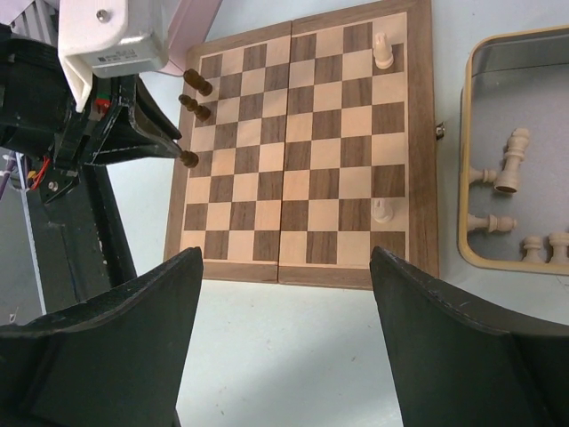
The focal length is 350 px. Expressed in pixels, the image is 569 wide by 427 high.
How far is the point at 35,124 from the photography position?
218 millimetres

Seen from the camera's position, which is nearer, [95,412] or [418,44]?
[95,412]

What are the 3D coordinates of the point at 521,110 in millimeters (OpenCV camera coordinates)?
(204, -92, 301)

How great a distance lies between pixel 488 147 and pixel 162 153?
291 millimetres

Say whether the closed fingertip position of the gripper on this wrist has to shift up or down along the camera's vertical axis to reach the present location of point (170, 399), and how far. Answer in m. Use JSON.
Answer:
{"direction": "down", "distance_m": 0.042}

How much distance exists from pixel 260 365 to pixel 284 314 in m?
0.057

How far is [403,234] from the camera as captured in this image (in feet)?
0.983

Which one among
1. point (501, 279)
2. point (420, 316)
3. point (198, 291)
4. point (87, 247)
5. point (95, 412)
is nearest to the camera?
point (95, 412)

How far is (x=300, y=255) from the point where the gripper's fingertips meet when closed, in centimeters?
18.2

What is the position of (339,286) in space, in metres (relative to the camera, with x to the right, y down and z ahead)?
(0.046, 0.064, 0.312)

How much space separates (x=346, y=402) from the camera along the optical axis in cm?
31.5

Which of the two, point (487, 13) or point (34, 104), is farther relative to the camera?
point (487, 13)

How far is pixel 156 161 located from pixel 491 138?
38.3cm

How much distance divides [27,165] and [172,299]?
598 mm

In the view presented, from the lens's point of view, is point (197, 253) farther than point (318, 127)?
No

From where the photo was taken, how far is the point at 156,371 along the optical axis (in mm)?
98

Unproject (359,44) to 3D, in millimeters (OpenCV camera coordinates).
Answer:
(71, -171, 347)

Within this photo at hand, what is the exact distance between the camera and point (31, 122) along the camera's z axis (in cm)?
21.5

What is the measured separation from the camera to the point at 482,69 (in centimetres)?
31.0

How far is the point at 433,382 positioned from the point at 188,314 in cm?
8.5

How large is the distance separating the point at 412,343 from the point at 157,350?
0.073 metres

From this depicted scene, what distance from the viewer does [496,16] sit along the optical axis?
0.326m

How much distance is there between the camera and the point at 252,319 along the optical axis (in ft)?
1.193

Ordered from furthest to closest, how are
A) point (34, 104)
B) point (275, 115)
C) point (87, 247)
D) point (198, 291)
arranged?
point (87, 247) > point (275, 115) > point (34, 104) > point (198, 291)

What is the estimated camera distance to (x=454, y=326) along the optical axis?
75mm

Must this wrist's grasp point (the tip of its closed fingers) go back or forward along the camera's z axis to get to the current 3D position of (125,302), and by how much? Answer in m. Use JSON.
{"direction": "back", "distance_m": 0.063}

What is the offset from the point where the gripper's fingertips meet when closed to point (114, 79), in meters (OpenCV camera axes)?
(-0.103, -0.098, 0.056)
